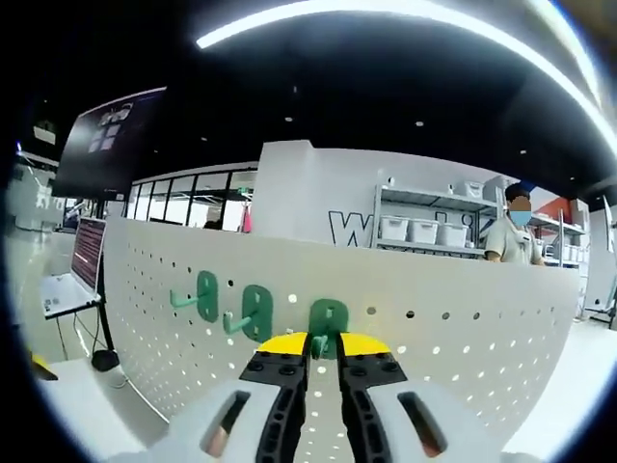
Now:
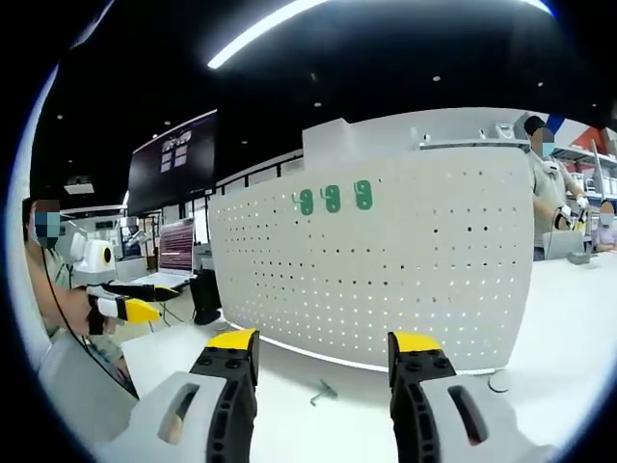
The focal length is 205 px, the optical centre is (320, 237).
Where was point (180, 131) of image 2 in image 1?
[122, 104]
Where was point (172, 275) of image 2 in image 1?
[79, 286]
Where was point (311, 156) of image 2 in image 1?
[266, 173]
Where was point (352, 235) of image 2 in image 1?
hidden
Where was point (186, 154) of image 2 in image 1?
[115, 137]
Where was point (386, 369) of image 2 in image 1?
out of view
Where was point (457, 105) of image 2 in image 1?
[431, 155]
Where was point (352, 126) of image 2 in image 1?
[316, 151]
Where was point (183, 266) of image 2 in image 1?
[89, 281]
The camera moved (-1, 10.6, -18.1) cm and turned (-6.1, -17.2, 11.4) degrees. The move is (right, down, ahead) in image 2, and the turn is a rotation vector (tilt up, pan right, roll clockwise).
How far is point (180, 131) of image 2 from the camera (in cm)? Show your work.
Same point in image 1: (122, 104)
Lens distortion: too large to triangulate
Depth by eye ≈ 62.6 cm
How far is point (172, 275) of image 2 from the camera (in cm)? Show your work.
Same point in image 1: (79, 286)
Lens distortion: too large to triangulate
Depth by eye ≈ 72.0 cm
